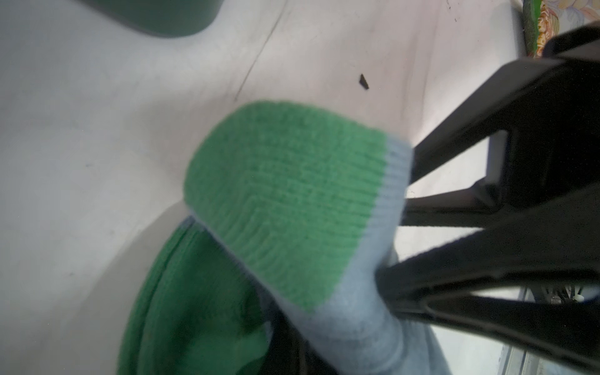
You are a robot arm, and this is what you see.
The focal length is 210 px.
Please tell me the depth of the surface at (71, 123) as seen from the camera. I need it in inches. Reply in plain English. From the lens, the surface at (71, 123) is about 2.8 inches away.
how about the surface at (120, 246), is it farther than 2 inches from the camera
Return a boolean. true
If you measured straight from the surface at (521, 123) to the surface at (57, 144) with a ruler, what would you get? I need it in inches. Reply in plain English. From the surface at (521, 123) to the surface at (57, 144) it is 6.2 inches.
